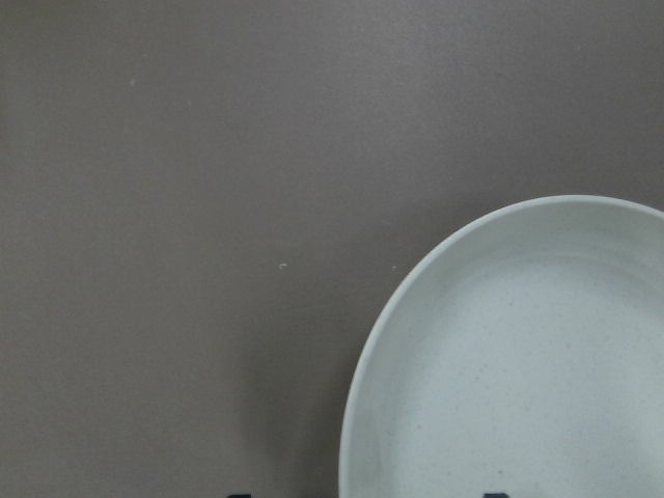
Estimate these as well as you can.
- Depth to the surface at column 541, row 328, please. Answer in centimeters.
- 19.9 centimeters.
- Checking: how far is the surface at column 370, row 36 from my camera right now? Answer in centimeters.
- 22.3 centimeters.
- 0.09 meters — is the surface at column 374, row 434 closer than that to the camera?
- No.
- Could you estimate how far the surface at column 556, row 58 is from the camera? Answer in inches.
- 9.4 inches.
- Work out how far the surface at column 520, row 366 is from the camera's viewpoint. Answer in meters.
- 0.194 meters.
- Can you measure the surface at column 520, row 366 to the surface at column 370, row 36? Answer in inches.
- 6.3 inches.
